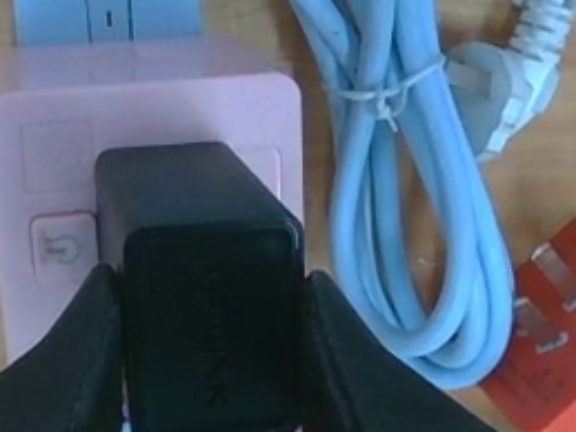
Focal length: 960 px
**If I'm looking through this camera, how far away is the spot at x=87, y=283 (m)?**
about 0.133 meters

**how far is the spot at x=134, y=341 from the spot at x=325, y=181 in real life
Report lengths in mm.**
about 151 millimeters

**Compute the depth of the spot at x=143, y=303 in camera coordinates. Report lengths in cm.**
about 12.9 centimeters

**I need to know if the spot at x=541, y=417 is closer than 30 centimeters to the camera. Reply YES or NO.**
YES

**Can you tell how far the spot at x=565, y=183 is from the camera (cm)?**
about 29.9 centimeters

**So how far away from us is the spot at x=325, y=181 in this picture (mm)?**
about 276 millimeters

